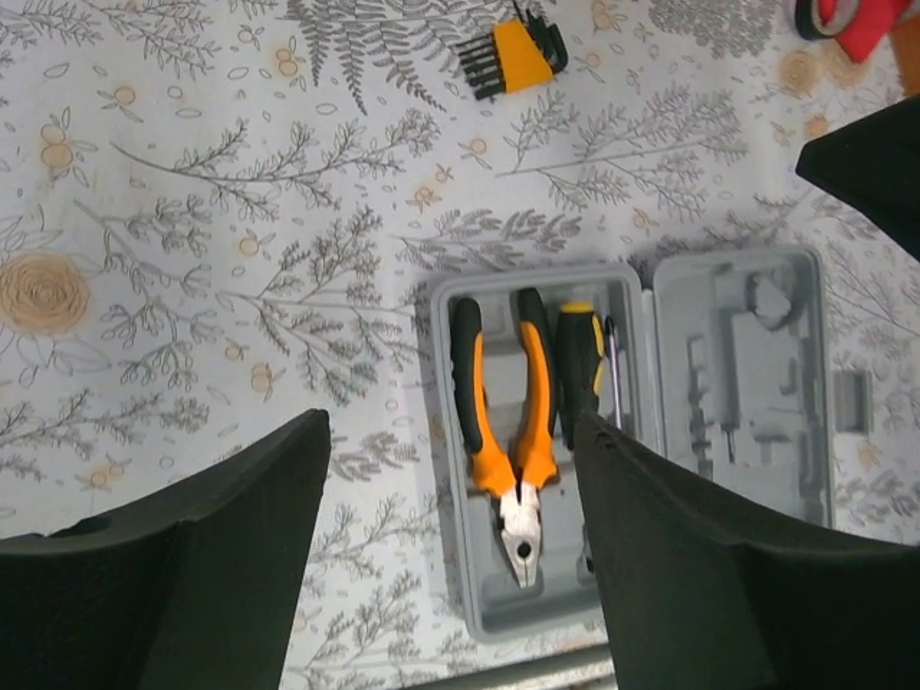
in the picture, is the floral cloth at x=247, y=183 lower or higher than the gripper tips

higher

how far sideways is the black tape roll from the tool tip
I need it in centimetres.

right by 22.1 centimeters

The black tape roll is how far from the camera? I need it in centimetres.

34.7 centimeters

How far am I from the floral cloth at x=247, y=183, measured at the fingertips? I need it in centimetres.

19.8 centimeters

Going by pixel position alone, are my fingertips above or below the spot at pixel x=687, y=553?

above

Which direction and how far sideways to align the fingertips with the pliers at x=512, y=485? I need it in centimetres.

right by 3.1 centimeters

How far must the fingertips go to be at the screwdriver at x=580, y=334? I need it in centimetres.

16.3 centimeters

